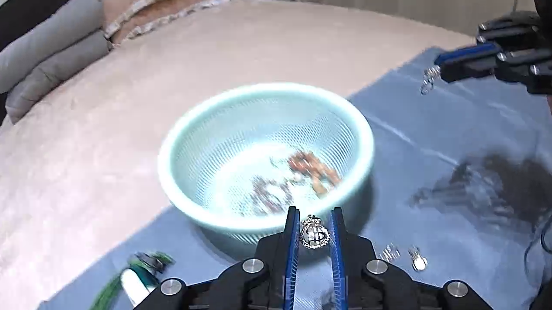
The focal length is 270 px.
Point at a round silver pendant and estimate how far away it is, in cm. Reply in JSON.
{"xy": [314, 235], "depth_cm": 12.1}
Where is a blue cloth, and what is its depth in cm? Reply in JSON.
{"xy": [465, 145], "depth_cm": 33.0}
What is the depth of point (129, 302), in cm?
18.7
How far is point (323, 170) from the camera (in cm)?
29.6
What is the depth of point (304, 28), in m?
0.69
